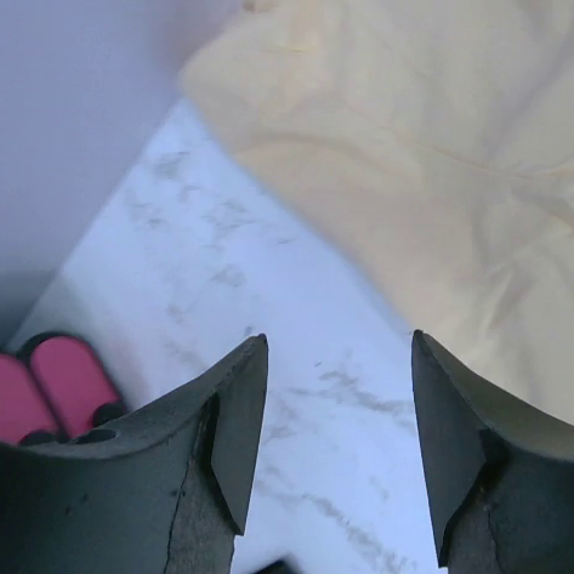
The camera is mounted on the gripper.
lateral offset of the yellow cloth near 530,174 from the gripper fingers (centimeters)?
right by 11 cm
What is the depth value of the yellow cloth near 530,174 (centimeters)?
27 cm
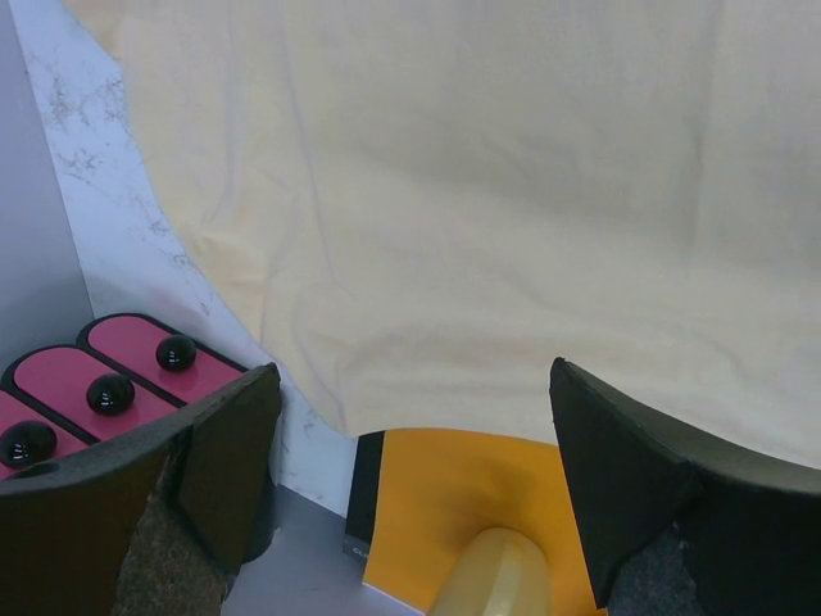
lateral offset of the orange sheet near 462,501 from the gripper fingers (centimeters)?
right by 4 cm
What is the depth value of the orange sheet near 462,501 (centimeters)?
38 cm
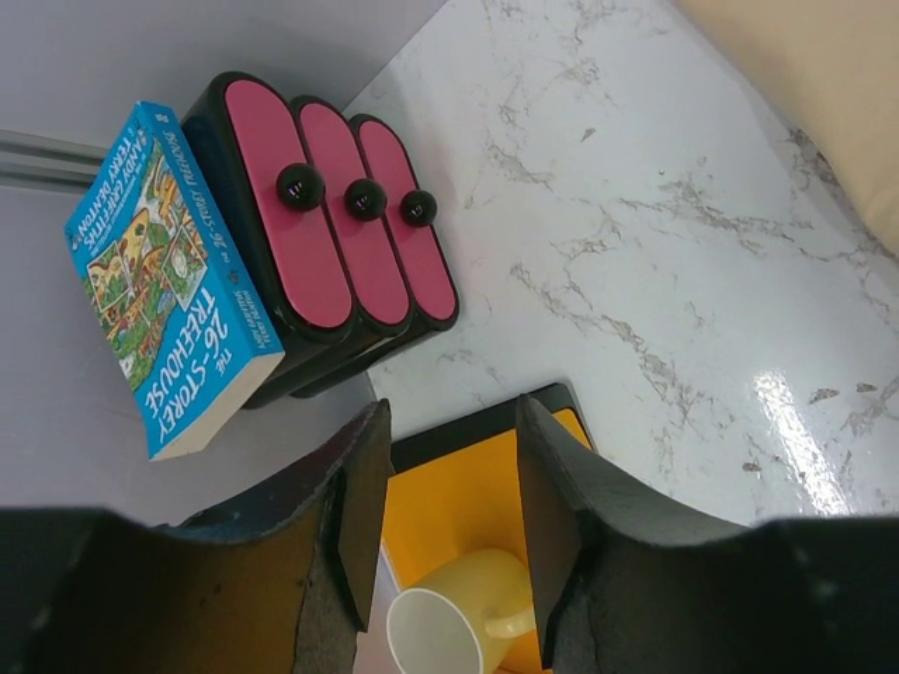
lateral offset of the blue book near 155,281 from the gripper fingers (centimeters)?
left by 19 cm
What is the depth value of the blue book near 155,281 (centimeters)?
35 cm
